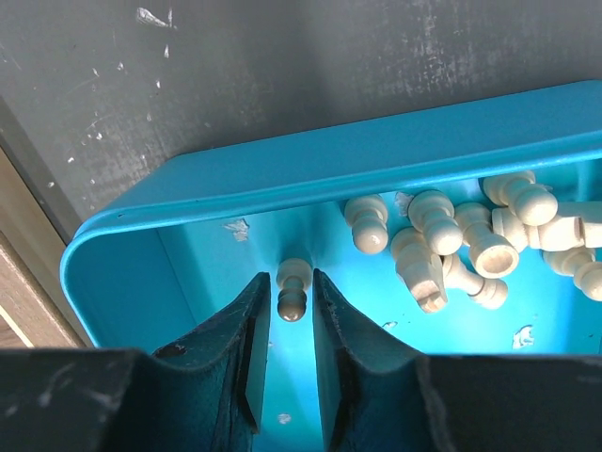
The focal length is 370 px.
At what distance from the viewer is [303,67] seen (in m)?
0.12

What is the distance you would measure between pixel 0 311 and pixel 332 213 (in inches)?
5.70

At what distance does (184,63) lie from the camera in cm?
12.8

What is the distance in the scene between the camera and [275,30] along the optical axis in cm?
12.1

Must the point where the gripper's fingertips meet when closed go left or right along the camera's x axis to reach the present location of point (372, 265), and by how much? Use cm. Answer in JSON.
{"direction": "right", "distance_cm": 3.4}

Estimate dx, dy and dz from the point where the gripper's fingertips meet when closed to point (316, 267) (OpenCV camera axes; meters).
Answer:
(0.010, -0.003, 0.010)

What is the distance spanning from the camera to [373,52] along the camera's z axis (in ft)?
0.40

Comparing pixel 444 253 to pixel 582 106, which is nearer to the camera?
pixel 582 106

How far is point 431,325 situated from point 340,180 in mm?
111

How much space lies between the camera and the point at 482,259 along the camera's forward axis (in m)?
0.12

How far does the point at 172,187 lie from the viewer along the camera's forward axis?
0.348ft

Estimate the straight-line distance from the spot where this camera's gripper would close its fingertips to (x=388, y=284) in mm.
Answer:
44

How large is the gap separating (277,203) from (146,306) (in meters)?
0.08

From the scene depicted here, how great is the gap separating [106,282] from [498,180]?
0.445 ft

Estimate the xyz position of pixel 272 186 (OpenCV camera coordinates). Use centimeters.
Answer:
(-0.7, -1.0, 9.0)

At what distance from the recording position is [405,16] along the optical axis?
116 millimetres

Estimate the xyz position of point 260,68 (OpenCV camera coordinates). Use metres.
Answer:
(-0.014, -0.055, 0.127)

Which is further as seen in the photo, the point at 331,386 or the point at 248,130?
the point at 248,130

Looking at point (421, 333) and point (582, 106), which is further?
point (421, 333)

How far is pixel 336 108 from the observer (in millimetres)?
131

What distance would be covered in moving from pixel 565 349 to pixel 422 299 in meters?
0.10

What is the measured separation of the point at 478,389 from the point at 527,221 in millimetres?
101

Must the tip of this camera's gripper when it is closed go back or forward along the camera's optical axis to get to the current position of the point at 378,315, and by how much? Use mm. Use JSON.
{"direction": "forward", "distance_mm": 19}

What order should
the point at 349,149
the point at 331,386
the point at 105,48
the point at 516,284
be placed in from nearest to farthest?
the point at 331,386
the point at 349,149
the point at 105,48
the point at 516,284

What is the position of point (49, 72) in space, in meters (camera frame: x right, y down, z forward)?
(-0.092, -0.057, 0.133)

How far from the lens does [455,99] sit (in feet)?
0.41

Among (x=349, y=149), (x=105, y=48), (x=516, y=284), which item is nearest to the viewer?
(x=349, y=149)
